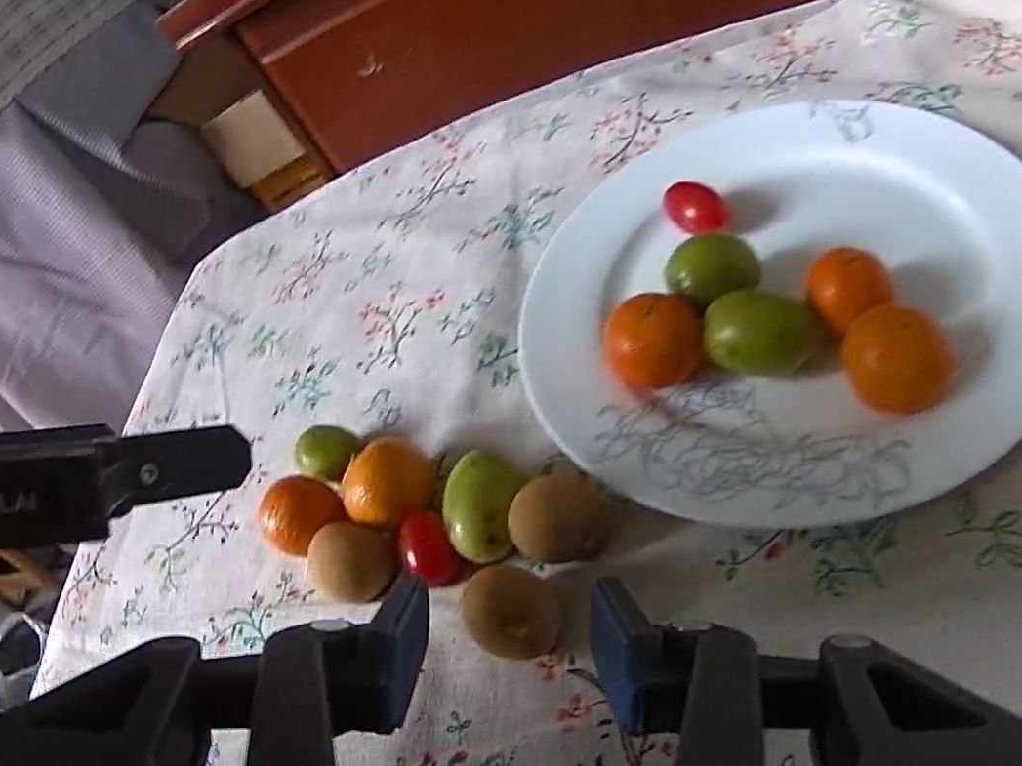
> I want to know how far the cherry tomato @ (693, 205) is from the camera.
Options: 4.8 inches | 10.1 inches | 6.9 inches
10.1 inches
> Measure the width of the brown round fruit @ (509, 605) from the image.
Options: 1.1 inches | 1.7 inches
1.1 inches
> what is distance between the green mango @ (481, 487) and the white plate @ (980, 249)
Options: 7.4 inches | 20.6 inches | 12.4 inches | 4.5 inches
7.4 inches
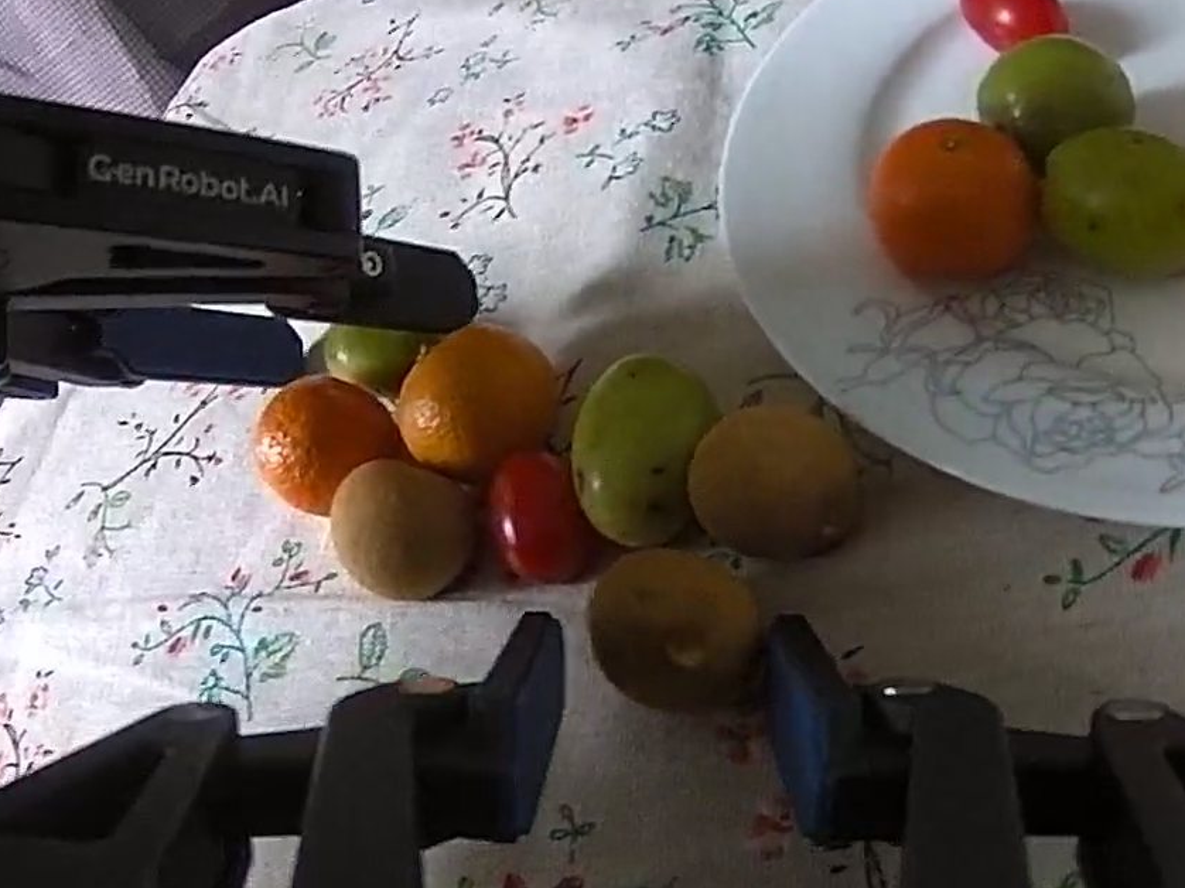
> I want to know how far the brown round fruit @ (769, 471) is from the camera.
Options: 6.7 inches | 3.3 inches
6.7 inches
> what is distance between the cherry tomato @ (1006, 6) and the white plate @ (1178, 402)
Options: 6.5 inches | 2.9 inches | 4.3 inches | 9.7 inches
4.3 inches
